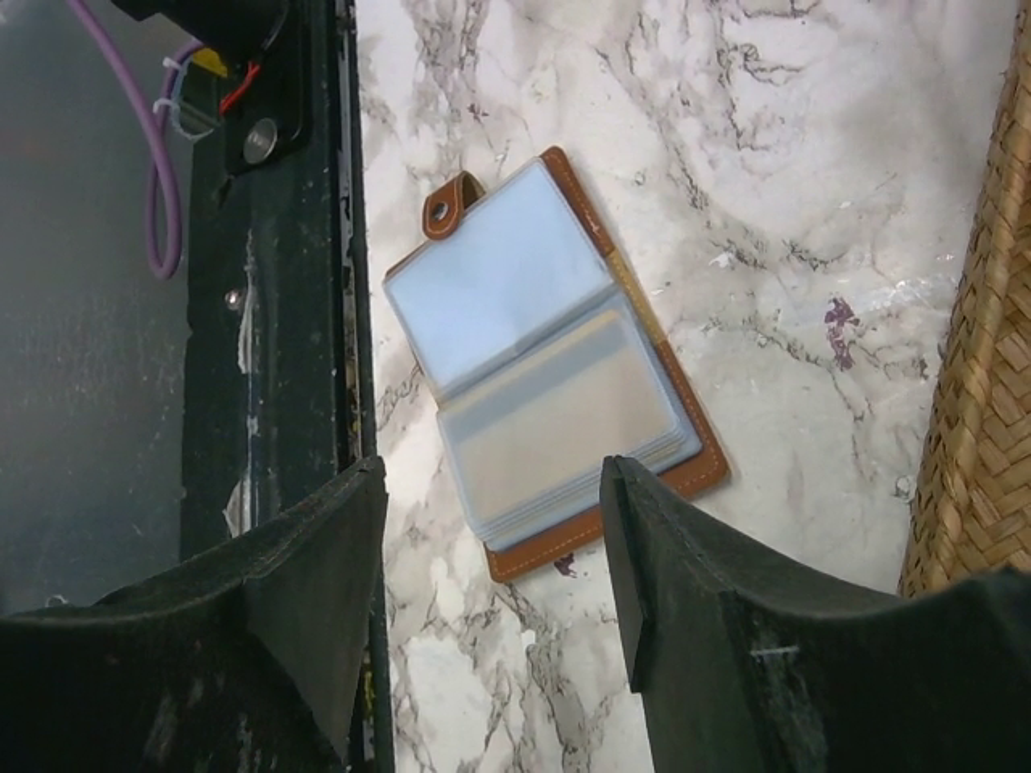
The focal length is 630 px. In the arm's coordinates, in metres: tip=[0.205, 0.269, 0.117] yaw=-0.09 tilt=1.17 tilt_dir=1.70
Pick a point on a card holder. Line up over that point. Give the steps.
Card holder: pixel (448, 205)
Spot straight below the gripper: (637, 500)
Offset right in the picture: about -0.067 m
Offset up in the picture: about 0.129 m
Picture right, in the arm's axes = (cos(yaw), sin(yaw)) = (cos(-0.09), sin(-0.09)) = (0.996, -0.090)
Picture up, in the arm's axes = (-sin(yaw), cos(yaw)) = (0.090, 0.996)
Move = offset right * picture right + offset up * picture up = -0.067 * (0.996, -0.090) + 0.129 * (0.090, 0.996) = (-0.055, 0.135) m
New position = tip + move = (0.205, 0.269) + (-0.055, 0.135) = (0.150, 0.404) m
Distance to move = sqrt((-0.055)^2 + 0.135^2) = 0.146 m
Lined up before the move (within 0.02 m)? 0.146 >= 0.02, so no
